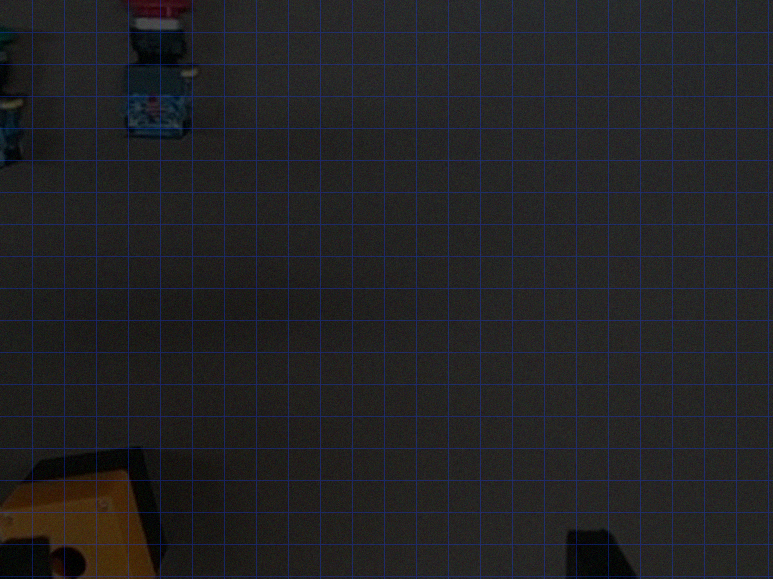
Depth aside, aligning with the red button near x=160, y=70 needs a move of 9.9 cm to the left and 11.0 cm up.
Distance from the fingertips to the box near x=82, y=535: 39.1 cm.
